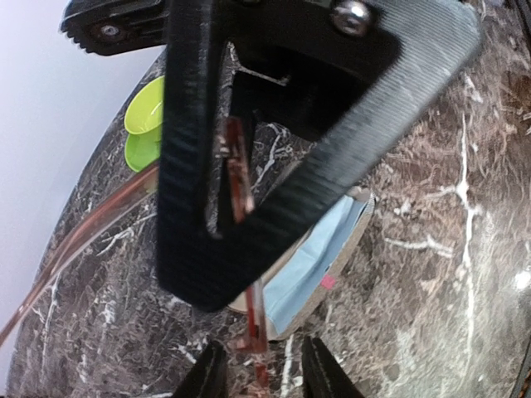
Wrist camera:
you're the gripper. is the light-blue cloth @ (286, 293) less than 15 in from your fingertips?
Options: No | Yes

Yes

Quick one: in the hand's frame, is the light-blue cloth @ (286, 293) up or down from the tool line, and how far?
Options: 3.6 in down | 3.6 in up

3.6 in down

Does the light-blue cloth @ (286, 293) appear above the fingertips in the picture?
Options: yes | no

yes

